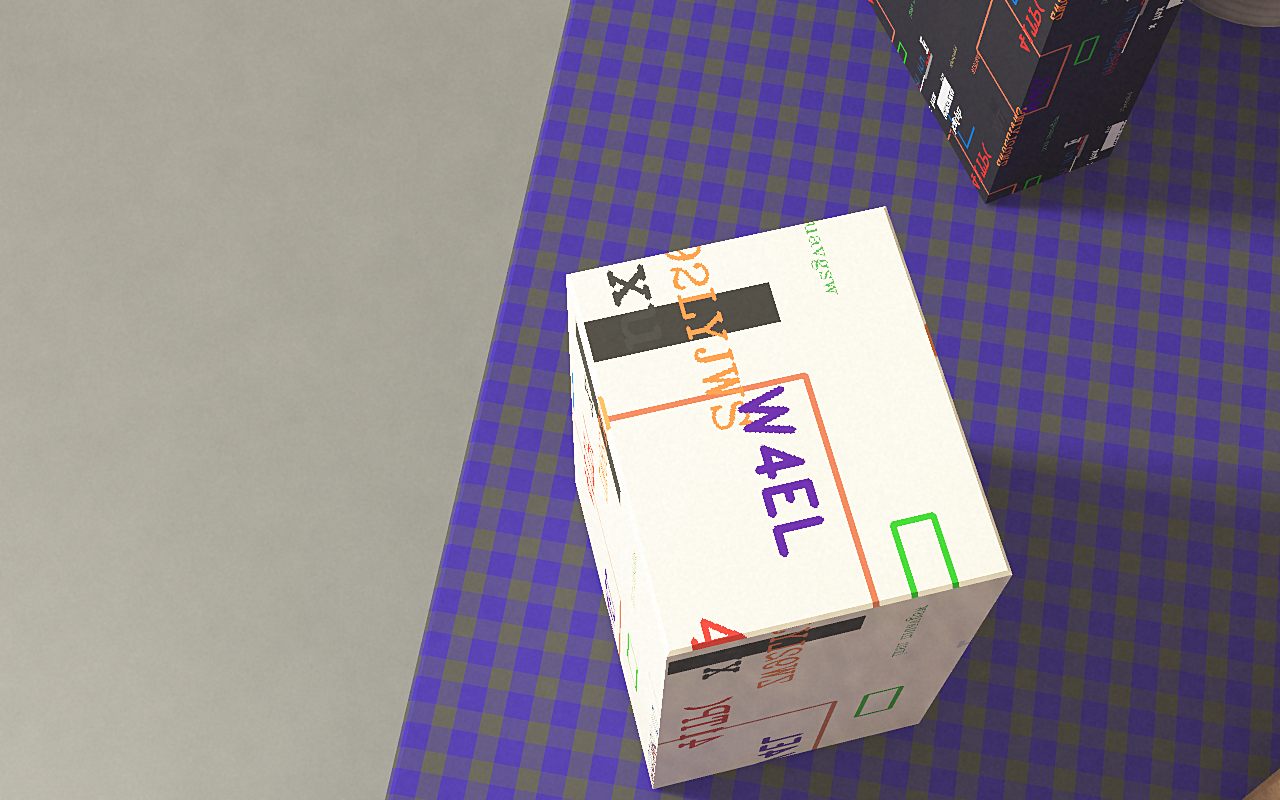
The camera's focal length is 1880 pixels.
> What's the depth to the spot at column 897, row 514 in m? Answer in a sentence.
The spot at column 897, row 514 appears at a camera distance of 0.345 m.
> For the log: distance between the box located at column 775, row 493 and the spot at column 688, row 737 in m? Answer in a sentence.
In the real scene, the box located at column 775, row 493 and the spot at column 688, row 737 are separated by 0.076 m, point to point.
> Please report the distance between the lens and the box located at column 775, row 493. Report lengths in m. Answer in a sentence.
Judging by eye, the box located at column 775, row 493 is 0.346 m from the camera.
> The spot at column 960, row 613 or the spot at column 898, row 43, farther from camera? Answer in a sentence.
Of the spot at column 960, row 613 and the spot at column 898, row 43, the more remote from the camera is the spot at column 898, row 43.
> Give me the depth of the spot at column 617, row 439. Report lengths in m. Answer in a sentence.
The spot at column 617, row 439 lies at roughly 0.350 m from the camera.
